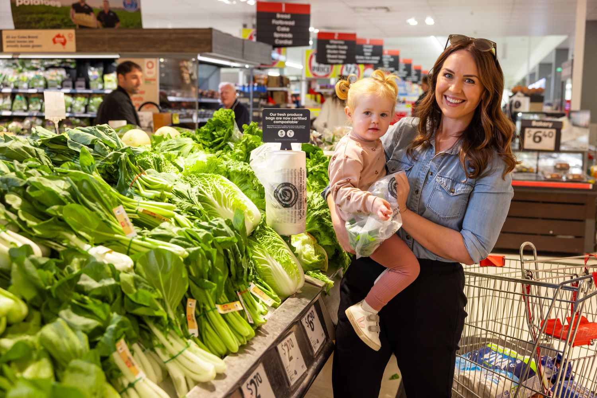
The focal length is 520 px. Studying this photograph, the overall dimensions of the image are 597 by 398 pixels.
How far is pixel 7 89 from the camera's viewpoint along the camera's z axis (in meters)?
8.05

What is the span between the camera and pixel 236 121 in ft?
23.9

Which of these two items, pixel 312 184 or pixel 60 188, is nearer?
pixel 60 188

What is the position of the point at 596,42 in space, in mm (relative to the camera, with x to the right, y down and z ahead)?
(7258, -3806, 12672)

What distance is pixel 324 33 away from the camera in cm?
1249

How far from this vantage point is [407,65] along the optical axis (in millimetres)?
19578

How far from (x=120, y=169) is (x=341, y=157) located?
73 cm

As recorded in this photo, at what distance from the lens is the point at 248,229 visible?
6.16ft

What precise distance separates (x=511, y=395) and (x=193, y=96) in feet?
17.6

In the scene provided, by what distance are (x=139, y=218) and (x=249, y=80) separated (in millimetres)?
8312

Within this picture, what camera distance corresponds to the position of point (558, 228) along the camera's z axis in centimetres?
650

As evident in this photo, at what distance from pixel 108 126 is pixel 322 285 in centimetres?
98

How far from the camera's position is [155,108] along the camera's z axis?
21.2 feet

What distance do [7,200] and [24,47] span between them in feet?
22.1

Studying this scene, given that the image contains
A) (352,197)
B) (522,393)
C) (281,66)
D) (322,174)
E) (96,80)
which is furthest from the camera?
(281,66)

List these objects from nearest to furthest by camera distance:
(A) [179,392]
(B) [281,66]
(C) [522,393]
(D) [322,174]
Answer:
(A) [179,392] < (C) [522,393] < (D) [322,174] < (B) [281,66]

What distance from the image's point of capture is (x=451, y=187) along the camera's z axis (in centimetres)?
176

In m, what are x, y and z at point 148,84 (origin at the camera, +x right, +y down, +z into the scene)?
(-1.86, -1.42, 6.47)

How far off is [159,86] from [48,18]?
1939mm

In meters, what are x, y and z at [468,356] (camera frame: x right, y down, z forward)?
(0.81, 0.75, 2.48)

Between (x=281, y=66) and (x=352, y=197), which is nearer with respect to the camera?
(x=352, y=197)

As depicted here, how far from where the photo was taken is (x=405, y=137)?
1.98 m

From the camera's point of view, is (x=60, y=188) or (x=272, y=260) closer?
(x=60, y=188)
